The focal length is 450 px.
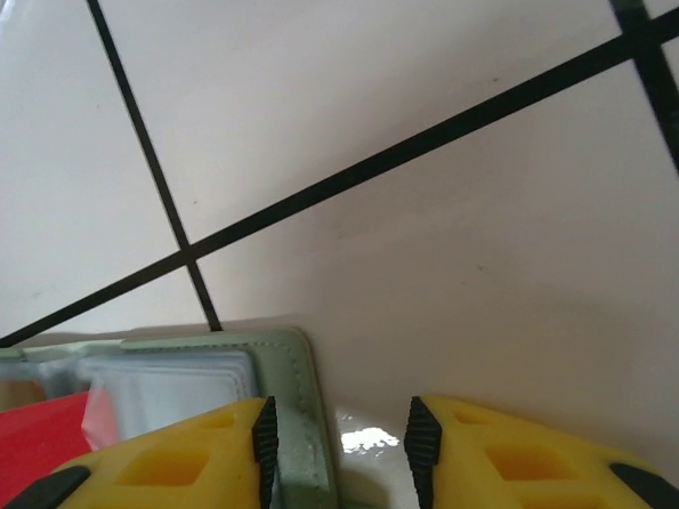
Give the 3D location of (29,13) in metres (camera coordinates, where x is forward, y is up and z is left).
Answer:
(0.122, 0.066, 0.085)

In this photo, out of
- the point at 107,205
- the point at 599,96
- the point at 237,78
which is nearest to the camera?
the point at 599,96

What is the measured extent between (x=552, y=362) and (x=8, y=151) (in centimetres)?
15.8

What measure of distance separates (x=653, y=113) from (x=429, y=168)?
3.5cm

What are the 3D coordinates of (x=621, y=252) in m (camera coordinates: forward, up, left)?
(0.073, 0.000, -0.046)

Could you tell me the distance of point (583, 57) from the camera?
0.071 m

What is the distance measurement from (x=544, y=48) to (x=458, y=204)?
0.029m

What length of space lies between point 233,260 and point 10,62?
0.306ft

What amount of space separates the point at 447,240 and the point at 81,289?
107mm

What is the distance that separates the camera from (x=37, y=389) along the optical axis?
142 millimetres

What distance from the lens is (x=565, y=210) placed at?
75 millimetres

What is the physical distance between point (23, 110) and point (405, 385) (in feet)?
0.430

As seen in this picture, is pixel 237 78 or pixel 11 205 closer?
pixel 237 78

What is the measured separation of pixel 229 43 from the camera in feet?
0.318

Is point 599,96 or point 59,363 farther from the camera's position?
point 59,363

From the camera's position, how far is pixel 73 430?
12.3 cm

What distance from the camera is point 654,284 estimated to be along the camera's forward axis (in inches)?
2.81

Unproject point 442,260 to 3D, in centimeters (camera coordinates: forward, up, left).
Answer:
(8.5, -0.1, -1.9)

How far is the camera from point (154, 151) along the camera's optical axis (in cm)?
11.1

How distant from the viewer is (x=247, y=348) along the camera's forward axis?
0.107 metres

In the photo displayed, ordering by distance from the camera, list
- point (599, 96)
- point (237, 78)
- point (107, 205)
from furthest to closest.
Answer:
point (107, 205) > point (237, 78) > point (599, 96)

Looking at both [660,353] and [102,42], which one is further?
[102,42]

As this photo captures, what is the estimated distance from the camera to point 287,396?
0.342 feet
